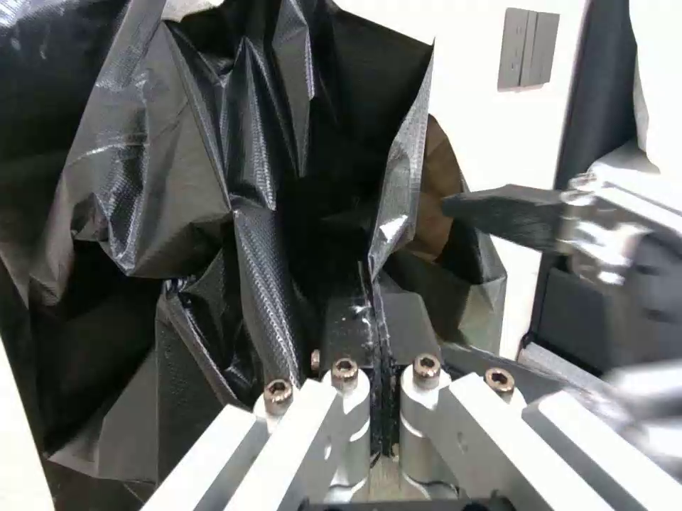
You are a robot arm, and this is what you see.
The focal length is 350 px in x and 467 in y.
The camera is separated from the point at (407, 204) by 106 millimeters.
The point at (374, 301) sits 97 millimeters from the camera.
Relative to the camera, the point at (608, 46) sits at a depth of 731 millimeters.
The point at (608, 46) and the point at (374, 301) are 924 millimeters apart.
